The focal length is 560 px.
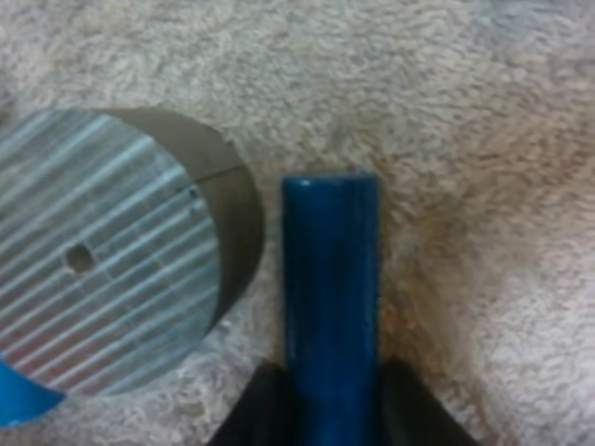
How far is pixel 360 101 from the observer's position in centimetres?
10.9

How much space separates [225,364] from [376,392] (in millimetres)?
44

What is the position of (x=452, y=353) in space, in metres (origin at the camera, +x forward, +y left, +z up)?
(0.116, -0.029, -0.025)

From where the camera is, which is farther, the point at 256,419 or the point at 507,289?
the point at 507,289

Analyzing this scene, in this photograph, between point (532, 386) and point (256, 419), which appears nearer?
point (256, 419)

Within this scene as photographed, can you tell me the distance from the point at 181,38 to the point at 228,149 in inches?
0.92

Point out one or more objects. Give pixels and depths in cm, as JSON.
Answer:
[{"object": "metal disc", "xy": [102, 279], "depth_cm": 9.4}, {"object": "mat", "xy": [482, 111], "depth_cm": 10.6}]

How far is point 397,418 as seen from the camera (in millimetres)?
77

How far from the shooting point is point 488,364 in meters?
0.116

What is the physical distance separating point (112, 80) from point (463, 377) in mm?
94

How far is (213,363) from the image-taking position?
0.126 metres

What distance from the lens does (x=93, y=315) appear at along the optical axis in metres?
0.096

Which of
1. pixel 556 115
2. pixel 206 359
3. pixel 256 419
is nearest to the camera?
pixel 256 419

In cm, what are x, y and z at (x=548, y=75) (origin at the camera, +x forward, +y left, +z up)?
(10.3, -4.3, 2.8)

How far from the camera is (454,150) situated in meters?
0.108

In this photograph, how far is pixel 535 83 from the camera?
10.3 centimetres

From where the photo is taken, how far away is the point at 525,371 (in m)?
0.115

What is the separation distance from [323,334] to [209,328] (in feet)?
0.067
